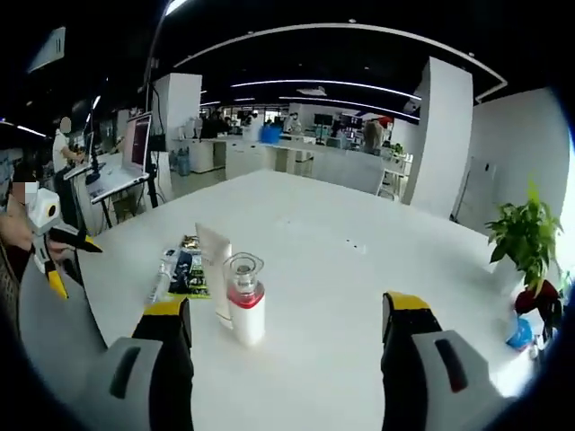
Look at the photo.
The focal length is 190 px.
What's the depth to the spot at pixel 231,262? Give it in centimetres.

Estimated at 19.5 centimetres.

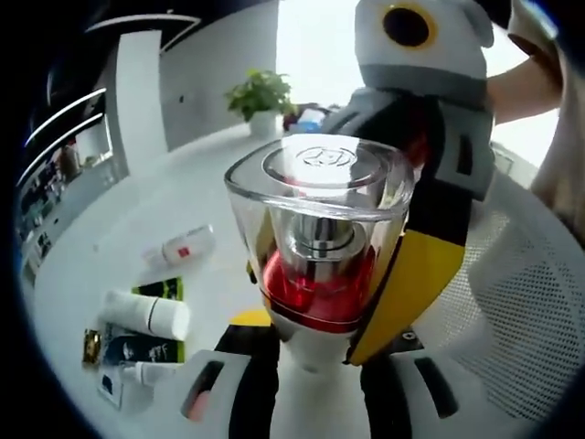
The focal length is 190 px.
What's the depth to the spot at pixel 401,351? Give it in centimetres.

Estimated at 6.3 centimetres.

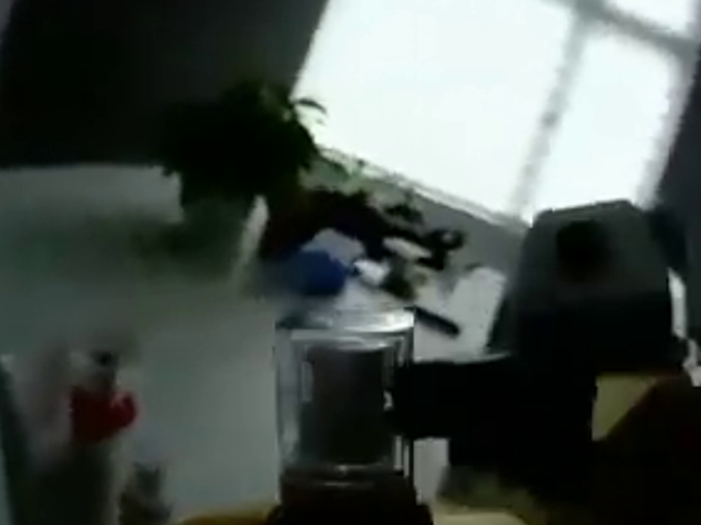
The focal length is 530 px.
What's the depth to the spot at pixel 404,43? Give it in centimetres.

Estimated at 222.4 centimetres.

